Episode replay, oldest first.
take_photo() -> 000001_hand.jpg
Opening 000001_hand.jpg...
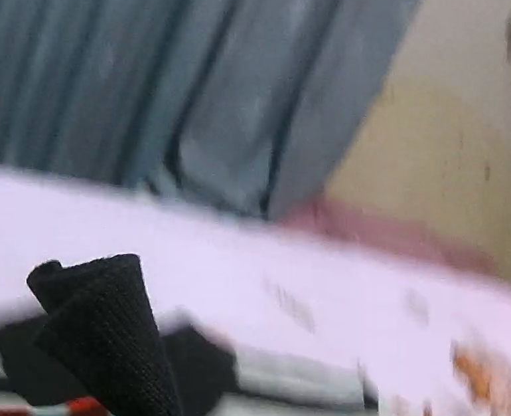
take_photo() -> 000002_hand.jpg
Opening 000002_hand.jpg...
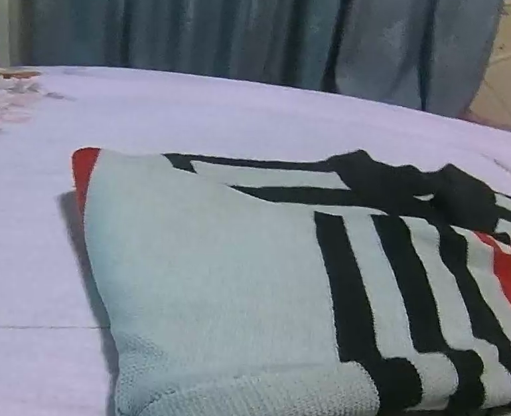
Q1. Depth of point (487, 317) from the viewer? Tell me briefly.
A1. Roughly 21.8 centimeters from the viewpoint.

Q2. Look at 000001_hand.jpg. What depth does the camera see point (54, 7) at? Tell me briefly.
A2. Depth: 119.2 centimeters.

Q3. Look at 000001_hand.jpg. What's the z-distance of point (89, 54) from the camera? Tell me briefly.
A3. 129.2 centimeters.

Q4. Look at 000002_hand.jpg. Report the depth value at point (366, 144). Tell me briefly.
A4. Looks like 43.2 centimeters.

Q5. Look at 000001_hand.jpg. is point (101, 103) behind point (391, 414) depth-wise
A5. yes

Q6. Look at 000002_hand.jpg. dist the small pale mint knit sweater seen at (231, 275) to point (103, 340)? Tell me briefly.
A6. ~5.6 centimeters

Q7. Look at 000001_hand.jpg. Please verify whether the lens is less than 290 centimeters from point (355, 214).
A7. yes

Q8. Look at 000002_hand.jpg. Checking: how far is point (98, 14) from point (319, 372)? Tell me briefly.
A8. Somewhere around 146.6 centimeters.

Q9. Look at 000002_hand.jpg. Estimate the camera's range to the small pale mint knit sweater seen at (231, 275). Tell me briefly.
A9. That's 19.2 centimeters.

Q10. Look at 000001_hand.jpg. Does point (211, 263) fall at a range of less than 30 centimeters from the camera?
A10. no

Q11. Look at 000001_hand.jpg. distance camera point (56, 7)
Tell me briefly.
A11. It's 119.4 centimeters away.

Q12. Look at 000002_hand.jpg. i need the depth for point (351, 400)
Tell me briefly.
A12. About 14.3 centimeters from the camera.

